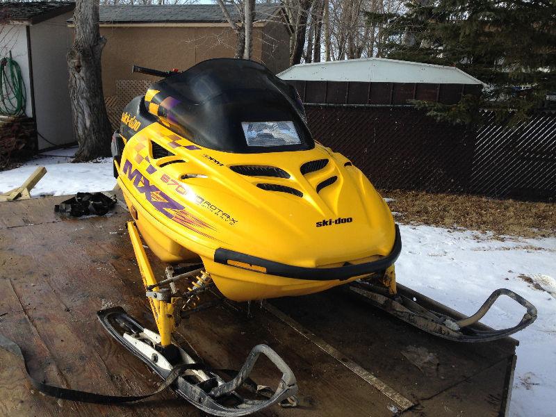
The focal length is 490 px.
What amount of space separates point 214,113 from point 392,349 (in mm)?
1538

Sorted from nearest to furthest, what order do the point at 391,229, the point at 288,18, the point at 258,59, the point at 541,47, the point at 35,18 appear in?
the point at 391,229
the point at 541,47
the point at 35,18
the point at 258,59
the point at 288,18

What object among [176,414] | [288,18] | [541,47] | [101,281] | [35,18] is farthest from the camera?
[288,18]

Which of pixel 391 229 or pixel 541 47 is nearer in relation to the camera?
pixel 391 229

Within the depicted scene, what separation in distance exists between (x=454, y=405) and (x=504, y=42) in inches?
249

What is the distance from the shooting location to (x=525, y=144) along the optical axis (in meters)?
7.27

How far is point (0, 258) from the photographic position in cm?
343

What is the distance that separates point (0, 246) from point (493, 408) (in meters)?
3.42

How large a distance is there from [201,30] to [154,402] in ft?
37.0

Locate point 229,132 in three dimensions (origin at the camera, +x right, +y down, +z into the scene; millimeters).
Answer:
(-252, -392, 2500)

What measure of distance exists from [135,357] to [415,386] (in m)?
1.33

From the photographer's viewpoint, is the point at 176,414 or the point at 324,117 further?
the point at 324,117

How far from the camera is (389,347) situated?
2.53m

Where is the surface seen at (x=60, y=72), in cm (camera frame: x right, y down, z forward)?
(-501, -314, 1122)

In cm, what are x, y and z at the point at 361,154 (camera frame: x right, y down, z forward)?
(135, -88, 790)

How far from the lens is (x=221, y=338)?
2.55 m

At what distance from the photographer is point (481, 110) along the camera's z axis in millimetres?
7195

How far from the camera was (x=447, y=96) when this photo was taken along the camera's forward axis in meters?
7.34

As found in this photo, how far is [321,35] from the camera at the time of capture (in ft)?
84.9

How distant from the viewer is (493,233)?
5949 millimetres

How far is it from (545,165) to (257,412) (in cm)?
681

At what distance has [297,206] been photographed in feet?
7.28

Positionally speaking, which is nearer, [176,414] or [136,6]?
[176,414]
